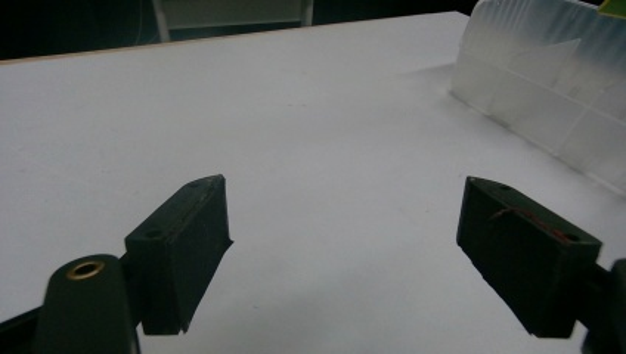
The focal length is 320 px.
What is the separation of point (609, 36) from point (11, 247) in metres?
0.526

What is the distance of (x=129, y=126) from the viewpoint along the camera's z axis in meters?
0.264

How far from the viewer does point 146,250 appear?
0.063m

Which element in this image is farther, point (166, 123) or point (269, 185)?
point (166, 123)

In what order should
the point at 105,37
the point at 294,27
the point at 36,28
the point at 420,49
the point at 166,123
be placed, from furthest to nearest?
the point at 294,27, the point at 105,37, the point at 36,28, the point at 420,49, the point at 166,123

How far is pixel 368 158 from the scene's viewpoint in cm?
26.3

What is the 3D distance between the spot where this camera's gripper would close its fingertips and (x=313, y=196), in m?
0.113

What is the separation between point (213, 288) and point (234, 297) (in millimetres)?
13

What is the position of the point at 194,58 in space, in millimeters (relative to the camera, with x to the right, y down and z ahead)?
(-136, -136, 365)

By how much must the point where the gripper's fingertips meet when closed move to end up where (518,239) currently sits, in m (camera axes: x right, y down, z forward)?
(0.040, 0.007, -0.037)

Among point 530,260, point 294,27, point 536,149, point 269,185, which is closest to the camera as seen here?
point 530,260

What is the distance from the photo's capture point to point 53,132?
250mm

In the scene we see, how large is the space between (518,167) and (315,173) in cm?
17.7

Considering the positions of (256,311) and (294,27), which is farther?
(294,27)

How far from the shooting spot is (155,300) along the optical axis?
0.216 ft

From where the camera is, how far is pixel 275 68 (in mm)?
366

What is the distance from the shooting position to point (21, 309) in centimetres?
15.3

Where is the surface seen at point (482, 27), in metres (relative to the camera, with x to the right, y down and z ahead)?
(0.179, -0.159, 0.337)

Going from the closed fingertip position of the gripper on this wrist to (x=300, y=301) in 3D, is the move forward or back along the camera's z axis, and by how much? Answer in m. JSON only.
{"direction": "forward", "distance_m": 0.057}

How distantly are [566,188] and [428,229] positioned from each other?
0.139m

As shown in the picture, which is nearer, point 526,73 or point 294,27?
point 526,73

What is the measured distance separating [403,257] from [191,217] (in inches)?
6.07

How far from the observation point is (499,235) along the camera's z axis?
8.3 cm

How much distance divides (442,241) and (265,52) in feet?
1.002

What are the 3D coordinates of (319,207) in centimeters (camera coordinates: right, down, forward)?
(0.4, 2.0, 22.0)

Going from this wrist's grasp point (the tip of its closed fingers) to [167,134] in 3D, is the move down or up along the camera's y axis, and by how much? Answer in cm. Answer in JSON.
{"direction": "up", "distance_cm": 4.2}

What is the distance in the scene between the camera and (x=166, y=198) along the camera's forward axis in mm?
213
